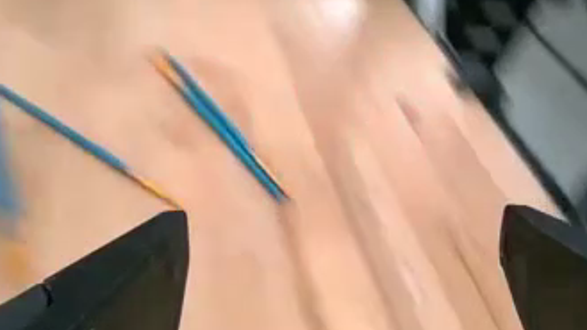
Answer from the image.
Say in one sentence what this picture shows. A blurry view past two dark gripper fingers shows several thin blue sticks with orange ends, possibly paintbrushes, lying on a light wood-toned surface.
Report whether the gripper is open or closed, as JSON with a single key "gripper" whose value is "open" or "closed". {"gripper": "open"}
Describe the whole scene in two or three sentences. Thin blue sticks with orange ends, which look like small brushes, lie on a pale, wood-coloured tabletop. Two dark gripper fingers reach in from the lower left and lower right, set well apart. The image is blurred, and a dark, cluttered area lies beyond the table's edge at the upper right.
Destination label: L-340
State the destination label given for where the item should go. L-340
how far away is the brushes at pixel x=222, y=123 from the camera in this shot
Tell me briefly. Looks like 16.8 inches.
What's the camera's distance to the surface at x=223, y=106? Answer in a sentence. The depth is 17.6 inches.
